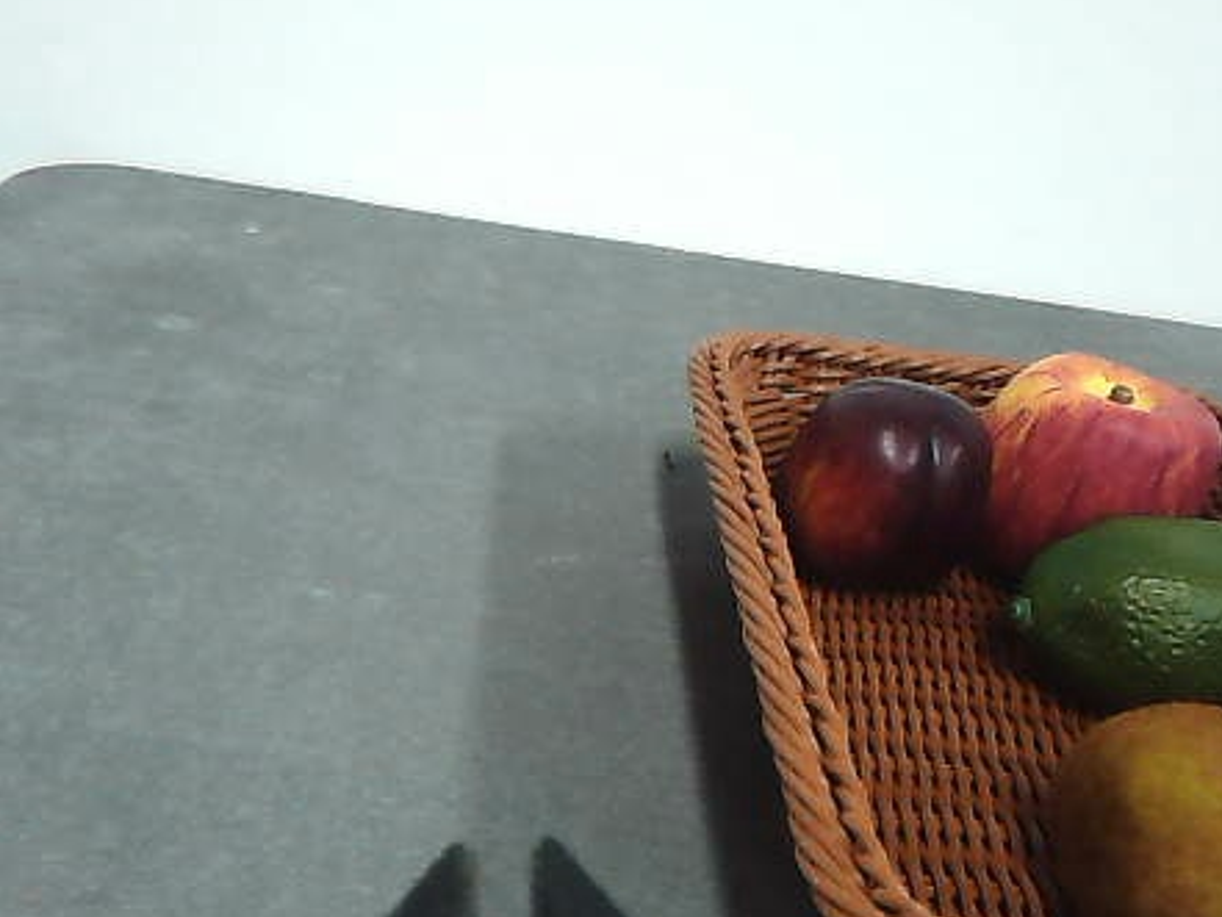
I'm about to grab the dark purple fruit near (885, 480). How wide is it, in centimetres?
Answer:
5.9 cm
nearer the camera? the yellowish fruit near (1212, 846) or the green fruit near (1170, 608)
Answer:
the yellowish fruit
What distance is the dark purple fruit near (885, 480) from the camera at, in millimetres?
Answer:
363 mm
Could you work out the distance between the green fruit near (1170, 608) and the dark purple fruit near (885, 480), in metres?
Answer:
0.081 m
